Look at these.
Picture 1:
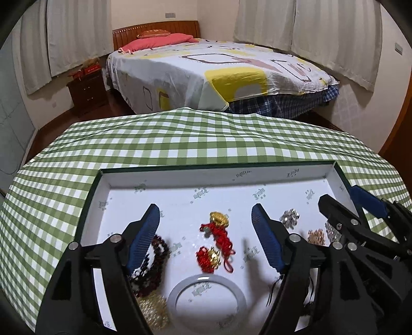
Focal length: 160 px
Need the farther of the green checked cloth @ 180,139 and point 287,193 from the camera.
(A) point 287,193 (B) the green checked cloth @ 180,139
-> B
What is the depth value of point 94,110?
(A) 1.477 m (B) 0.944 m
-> A
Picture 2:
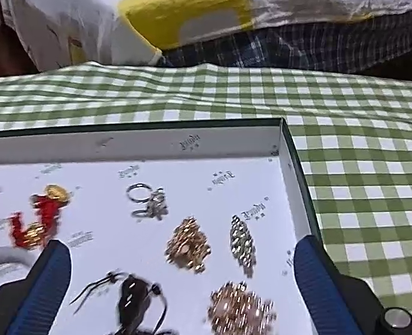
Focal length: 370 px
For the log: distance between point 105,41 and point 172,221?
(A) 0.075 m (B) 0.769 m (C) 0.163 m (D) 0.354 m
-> D
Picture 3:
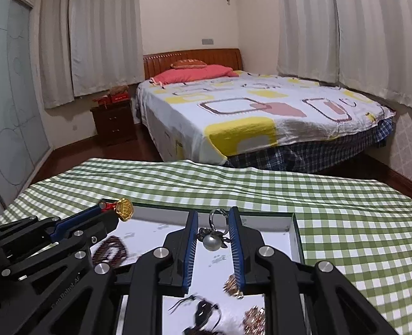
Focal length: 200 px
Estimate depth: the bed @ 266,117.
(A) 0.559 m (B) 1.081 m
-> A
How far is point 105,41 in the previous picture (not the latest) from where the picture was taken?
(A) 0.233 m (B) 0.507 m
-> B
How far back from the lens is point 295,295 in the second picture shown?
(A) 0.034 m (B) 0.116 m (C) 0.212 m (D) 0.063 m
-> C
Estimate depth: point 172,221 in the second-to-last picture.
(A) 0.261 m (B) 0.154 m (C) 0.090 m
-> A
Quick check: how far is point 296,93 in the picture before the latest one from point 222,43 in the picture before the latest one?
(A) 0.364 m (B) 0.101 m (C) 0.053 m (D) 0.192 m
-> D
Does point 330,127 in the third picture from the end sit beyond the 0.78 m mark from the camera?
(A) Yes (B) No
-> A
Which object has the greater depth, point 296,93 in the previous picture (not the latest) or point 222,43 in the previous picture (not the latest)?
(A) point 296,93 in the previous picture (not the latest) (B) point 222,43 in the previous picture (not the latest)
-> B
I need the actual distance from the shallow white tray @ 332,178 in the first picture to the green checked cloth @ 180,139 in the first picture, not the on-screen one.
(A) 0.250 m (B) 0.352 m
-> A
